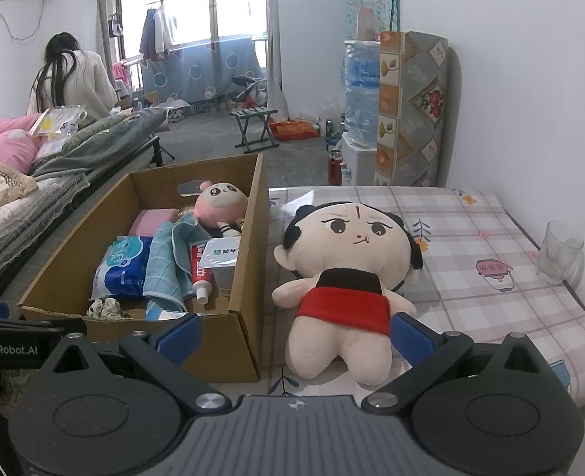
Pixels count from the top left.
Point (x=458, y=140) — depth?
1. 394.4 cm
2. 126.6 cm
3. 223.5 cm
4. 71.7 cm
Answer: 4.
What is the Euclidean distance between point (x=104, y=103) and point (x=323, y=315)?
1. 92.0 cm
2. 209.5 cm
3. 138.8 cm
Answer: 3.
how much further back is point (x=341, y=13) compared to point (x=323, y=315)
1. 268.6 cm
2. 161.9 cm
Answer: 2.
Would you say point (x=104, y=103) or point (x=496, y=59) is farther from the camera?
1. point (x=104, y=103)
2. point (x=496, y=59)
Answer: 1.
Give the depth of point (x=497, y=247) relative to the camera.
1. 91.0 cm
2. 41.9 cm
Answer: 2.
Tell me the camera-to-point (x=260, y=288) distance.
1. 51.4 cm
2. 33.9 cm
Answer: 2.
